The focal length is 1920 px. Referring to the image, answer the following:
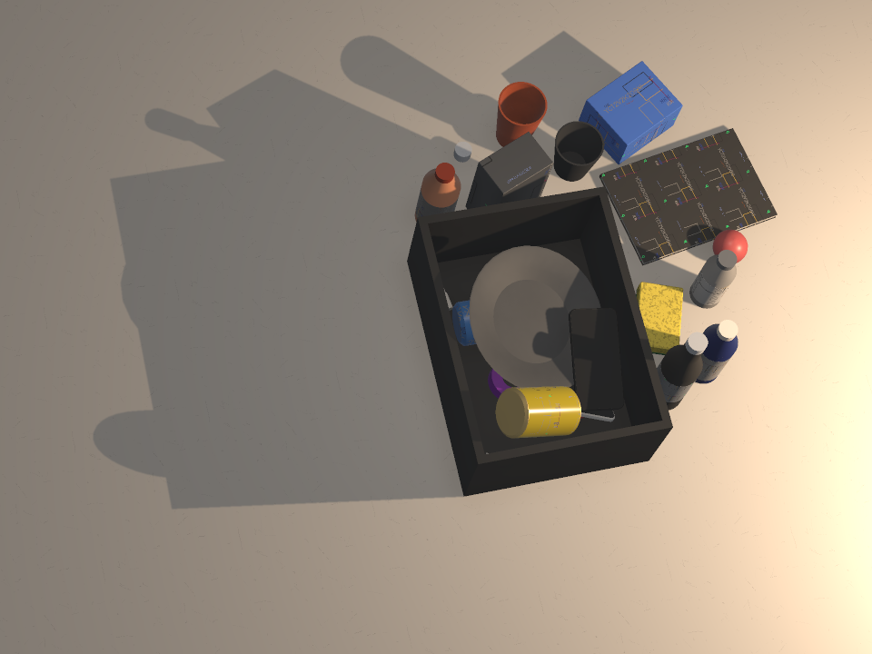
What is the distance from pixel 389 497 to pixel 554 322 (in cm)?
36.8

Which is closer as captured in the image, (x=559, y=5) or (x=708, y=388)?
(x=708, y=388)

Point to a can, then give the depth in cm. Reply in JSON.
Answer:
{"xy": [538, 411], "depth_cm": 279.2}

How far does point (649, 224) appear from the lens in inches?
123.88

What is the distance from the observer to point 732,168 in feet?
10.503

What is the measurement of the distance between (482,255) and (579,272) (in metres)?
0.206

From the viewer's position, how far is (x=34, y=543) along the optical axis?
112.48 inches

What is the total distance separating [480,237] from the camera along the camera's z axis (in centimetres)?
303.1

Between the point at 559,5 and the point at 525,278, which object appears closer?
the point at 525,278

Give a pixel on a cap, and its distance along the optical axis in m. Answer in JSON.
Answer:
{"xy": [462, 152], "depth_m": 3.147}

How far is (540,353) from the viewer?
2.919m

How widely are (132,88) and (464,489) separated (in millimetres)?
861

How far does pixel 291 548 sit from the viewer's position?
2898mm

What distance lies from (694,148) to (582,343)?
480 millimetres

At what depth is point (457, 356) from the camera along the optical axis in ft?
9.371

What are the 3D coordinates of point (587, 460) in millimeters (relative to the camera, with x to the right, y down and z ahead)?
(230, 204, 2924)

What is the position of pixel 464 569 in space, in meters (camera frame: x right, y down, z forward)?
(0.043, 0.368, 2.915)

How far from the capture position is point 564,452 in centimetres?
284.9
